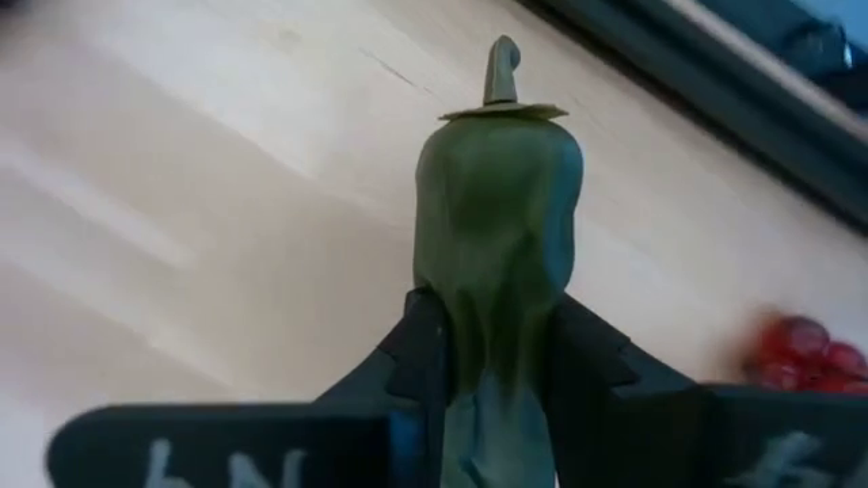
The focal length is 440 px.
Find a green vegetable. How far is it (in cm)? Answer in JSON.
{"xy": [498, 171], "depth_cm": 8.6}
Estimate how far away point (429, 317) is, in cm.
8.9
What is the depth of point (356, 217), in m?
0.171
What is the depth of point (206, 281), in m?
0.172
